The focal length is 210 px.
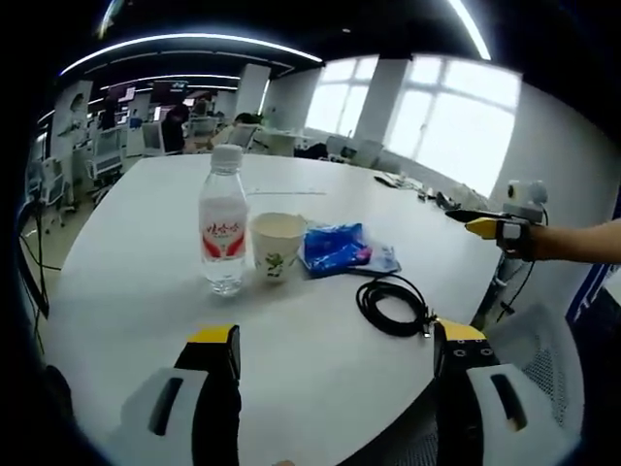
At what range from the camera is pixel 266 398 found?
14.3 centimetres

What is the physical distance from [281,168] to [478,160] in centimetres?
225.7

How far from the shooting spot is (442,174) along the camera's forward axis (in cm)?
220.7

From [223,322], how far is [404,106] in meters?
3.227

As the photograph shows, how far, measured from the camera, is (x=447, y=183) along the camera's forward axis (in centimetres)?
216.1

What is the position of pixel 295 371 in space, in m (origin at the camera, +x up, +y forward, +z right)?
(-0.135, 0.178, -0.036)

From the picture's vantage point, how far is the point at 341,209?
0.603 m

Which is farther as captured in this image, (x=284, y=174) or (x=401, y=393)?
(x=284, y=174)

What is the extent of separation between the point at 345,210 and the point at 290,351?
18.52 inches

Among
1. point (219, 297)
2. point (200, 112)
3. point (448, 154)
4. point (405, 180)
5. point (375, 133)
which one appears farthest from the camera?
point (200, 112)

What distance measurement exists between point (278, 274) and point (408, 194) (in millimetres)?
1041

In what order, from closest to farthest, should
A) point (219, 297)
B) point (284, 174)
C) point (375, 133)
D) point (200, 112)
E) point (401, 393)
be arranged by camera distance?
1. point (401, 393)
2. point (219, 297)
3. point (284, 174)
4. point (375, 133)
5. point (200, 112)

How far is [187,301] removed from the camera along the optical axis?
20.3cm

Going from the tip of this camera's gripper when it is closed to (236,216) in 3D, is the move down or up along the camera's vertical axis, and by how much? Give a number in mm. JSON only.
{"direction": "up", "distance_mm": 73}

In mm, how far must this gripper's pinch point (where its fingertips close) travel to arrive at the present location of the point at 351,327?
142

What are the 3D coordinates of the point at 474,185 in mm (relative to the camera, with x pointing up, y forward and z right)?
(633, 1918, 1690)

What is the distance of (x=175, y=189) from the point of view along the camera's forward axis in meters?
0.441

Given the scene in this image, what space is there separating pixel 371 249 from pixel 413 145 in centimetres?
265.8

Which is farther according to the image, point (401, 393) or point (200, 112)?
point (200, 112)

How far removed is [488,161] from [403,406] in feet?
8.464

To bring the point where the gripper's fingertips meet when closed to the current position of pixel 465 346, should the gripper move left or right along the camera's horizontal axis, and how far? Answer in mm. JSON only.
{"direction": "right", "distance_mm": 66}

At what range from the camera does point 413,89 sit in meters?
2.211

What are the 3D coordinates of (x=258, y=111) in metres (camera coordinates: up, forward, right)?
(3.625, 4.701, -2.037)

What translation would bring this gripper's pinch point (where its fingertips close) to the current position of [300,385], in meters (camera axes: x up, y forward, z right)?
(-0.094, 0.040, -0.028)

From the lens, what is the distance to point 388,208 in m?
0.752

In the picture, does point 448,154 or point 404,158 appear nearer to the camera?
point 448,154

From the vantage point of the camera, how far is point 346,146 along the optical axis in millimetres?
2803
